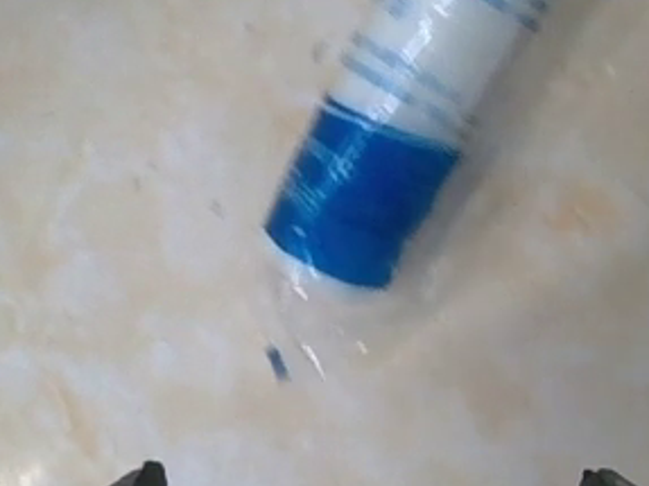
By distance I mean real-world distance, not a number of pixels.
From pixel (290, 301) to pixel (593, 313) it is 7 centimetres.
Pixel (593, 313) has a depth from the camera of 22 centimetres.
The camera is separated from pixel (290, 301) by 25 centimetres.
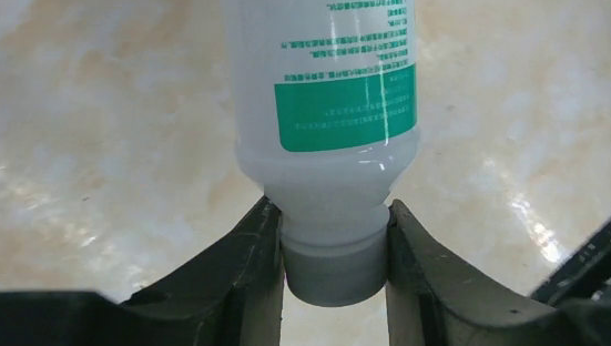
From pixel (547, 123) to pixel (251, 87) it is 19 centimetres.
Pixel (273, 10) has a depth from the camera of 10 centimetres.
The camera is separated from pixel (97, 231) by 20 centimetres.
